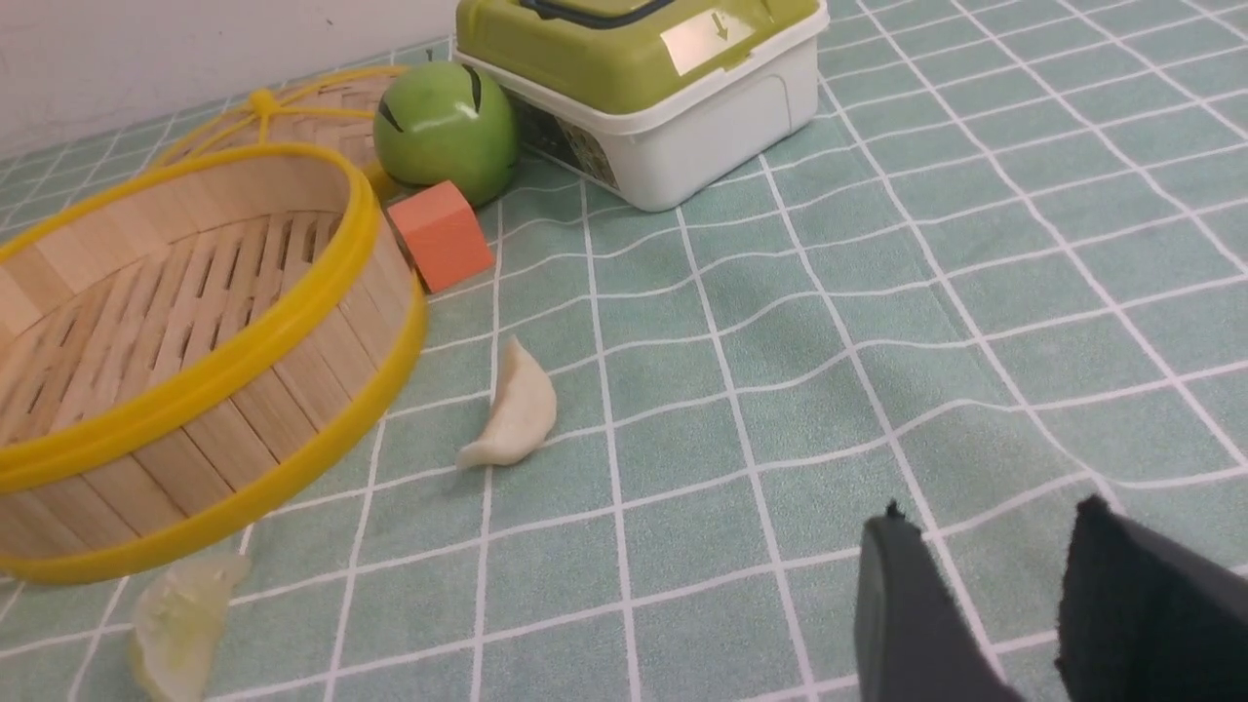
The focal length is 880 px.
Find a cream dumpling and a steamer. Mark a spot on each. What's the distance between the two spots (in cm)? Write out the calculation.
Cream dumpling: at (516, 410), depth ≈ 32.5 cm
Steamer: at (245, 390), depth ≈ 32.3 cm
Difference across the image ≈ 9.8 cm
Depth difference = 32.5 - 32.3 = 0.2 cm
Distance = √(difference across the image² + depth difference²) = √(9.8² + 0.2²) = 9.8 cm
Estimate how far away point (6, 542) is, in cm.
32.9
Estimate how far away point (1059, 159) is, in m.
0.389
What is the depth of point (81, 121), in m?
0.760
